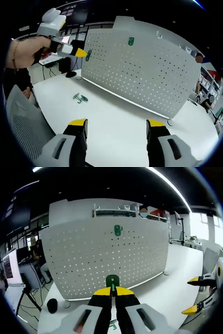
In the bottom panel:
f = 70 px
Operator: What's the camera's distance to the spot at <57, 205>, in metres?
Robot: roughly 1.780 metres
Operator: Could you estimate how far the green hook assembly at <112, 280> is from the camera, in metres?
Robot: roughly 0.129 metres
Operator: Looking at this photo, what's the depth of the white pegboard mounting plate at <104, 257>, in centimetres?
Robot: roughly 29.2 centimetres
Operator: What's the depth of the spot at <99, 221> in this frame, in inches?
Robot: roughly 10.0 inches
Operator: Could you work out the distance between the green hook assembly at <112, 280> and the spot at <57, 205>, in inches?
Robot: roughly 126.4 inches
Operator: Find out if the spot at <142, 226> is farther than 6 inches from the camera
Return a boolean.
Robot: true
